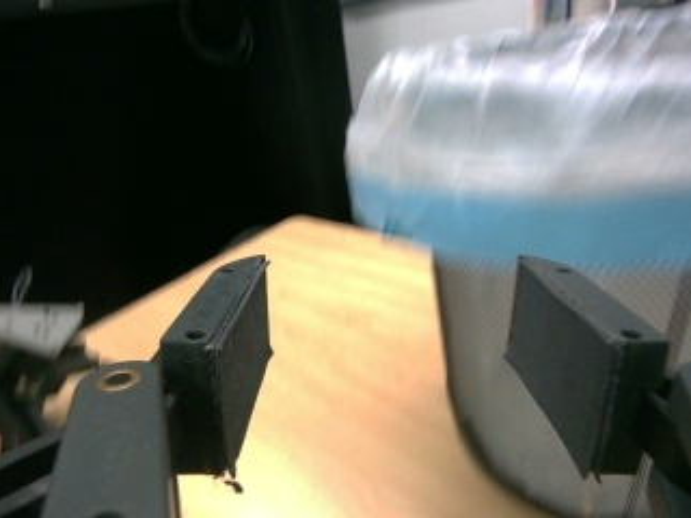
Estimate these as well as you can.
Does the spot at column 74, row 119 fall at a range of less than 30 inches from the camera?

nope

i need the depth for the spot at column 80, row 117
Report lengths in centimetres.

About 134.3 centimetres.

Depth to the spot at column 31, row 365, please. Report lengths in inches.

Approximately 15.5 inches.

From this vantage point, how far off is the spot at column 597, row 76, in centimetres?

Its depth is about 15.0 centimetres.

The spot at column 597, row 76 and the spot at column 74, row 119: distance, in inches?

My estimate is 58.8 inches.

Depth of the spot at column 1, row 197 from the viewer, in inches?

Somewhere near 49.2 inches.

